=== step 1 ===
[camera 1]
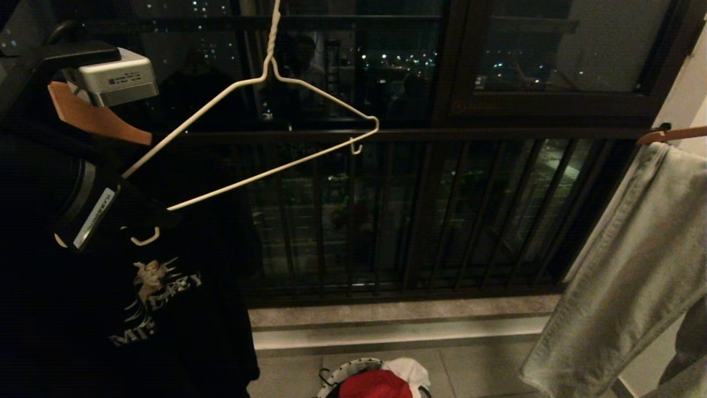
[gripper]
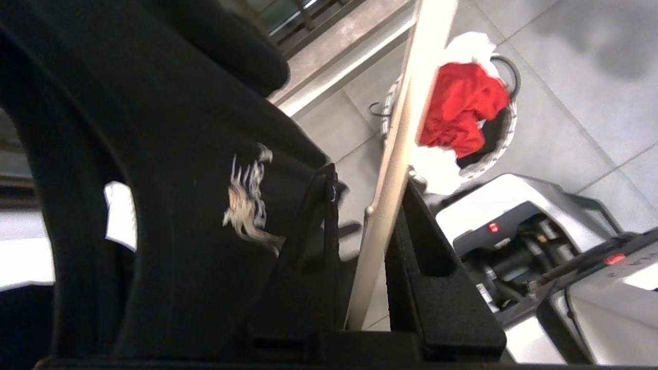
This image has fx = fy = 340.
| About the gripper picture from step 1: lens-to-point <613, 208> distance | 1141 millimetres |
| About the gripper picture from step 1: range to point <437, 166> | 935 millimetres |
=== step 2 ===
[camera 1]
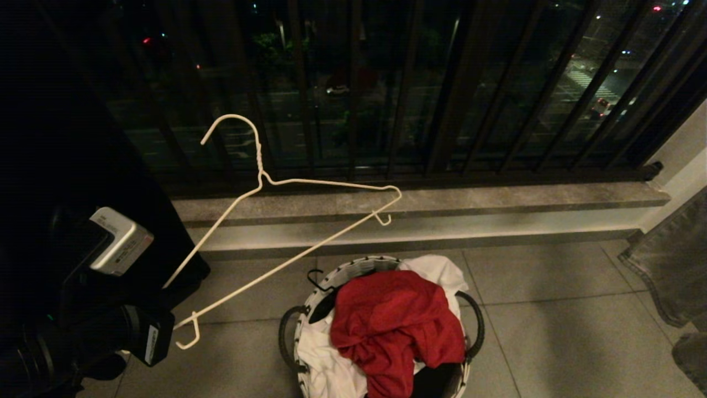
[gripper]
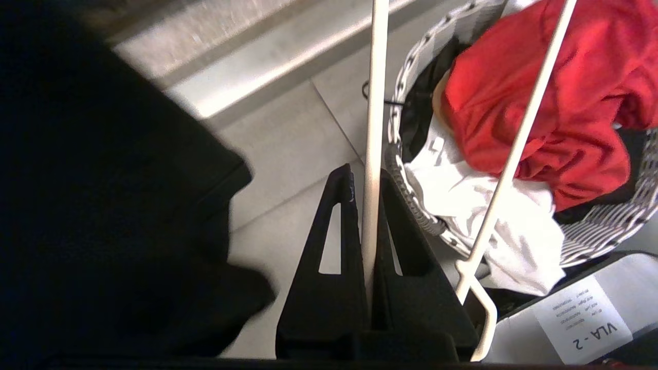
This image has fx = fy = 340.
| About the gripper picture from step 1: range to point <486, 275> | 1001 millimetres |
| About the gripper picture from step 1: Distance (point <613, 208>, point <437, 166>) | 714 millimetres |
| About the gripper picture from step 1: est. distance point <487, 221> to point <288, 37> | 827 millimetres |
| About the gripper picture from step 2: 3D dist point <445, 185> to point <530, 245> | 117 millimetres |
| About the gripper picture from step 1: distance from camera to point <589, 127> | 1163 millimetres |
